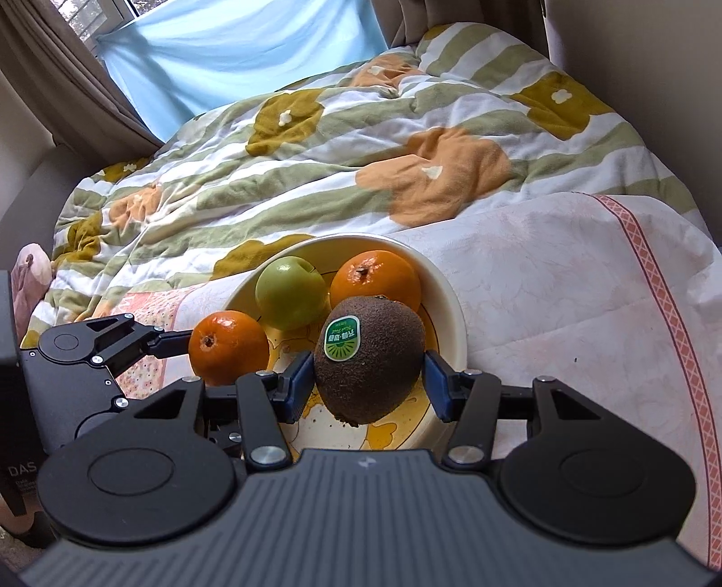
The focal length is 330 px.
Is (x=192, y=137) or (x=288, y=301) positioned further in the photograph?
(x=192, y=137)

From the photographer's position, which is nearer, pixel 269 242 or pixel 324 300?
pixel 324 300

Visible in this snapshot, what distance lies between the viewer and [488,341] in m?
0.222

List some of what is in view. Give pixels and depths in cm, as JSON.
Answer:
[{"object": "kiwi", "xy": [370, 357], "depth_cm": 12.4}]

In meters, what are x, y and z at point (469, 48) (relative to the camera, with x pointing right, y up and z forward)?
(0.294, 0.645, 0.755)

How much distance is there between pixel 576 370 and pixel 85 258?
1.250 meters

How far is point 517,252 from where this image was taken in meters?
0.252

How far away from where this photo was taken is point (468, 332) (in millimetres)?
230

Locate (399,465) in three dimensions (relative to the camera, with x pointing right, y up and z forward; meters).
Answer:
(0.006, -0.035, 0.055)

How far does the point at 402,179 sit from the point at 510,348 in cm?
44.0

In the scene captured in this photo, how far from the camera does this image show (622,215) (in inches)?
8.86

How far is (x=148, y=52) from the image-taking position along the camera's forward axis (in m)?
1.004

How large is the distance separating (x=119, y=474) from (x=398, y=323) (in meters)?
0.110

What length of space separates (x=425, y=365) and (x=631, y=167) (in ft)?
1.790

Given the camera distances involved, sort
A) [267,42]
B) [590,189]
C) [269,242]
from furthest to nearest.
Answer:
[267,42] → [269,242] → [590,189]

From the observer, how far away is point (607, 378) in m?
0.176

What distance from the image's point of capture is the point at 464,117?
62.5 cm

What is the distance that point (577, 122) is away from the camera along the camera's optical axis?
53.0 cm
